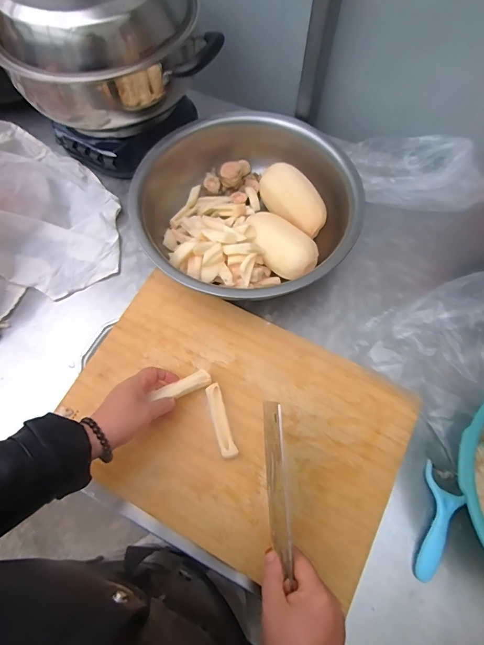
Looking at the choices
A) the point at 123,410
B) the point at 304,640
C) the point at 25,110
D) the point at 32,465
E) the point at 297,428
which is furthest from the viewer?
the point at 25,110

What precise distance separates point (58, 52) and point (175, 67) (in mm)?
186

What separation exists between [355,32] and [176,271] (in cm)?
56.2

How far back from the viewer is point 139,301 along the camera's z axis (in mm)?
618

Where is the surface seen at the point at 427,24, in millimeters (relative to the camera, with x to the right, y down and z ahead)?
(323, -517, 650)

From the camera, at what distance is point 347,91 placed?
769 millimetres

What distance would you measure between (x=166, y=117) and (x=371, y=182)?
409 mm

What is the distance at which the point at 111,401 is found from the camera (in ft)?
1.518

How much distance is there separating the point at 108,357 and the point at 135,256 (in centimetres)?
20.3

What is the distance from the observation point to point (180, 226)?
0.678m

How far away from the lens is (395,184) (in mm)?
710

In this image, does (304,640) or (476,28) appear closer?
(304,640)

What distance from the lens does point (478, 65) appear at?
0.657 meters

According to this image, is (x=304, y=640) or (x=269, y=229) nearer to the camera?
(x=304, y=640)

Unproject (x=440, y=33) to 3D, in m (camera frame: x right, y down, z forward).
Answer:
(0.346, -0.503, 0.652)

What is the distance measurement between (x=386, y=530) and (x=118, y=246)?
0.625 metres

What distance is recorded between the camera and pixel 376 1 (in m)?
0.645

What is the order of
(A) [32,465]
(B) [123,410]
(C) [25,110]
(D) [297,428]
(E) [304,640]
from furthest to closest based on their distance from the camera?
(C) [25,110], (D) [297,428], (B) [123,410], (A) [32,465], (E) [304,640]

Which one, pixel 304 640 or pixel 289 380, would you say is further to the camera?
pixel 289 380

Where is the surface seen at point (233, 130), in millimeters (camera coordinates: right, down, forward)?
(-15, -361, 701)

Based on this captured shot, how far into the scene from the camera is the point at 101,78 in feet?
1.837

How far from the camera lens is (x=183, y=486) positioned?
0.517 m

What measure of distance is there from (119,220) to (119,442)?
438 mm
